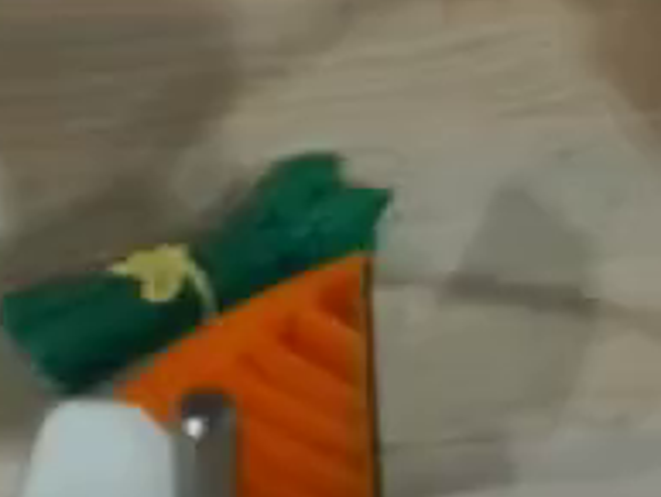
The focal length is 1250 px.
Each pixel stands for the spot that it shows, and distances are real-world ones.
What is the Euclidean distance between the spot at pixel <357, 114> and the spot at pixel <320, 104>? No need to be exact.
0.01 m
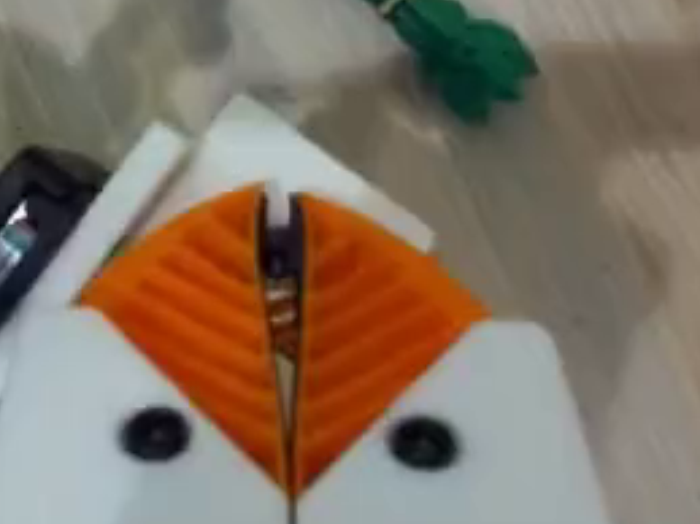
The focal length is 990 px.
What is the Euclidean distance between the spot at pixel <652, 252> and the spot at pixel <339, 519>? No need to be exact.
0.27 m
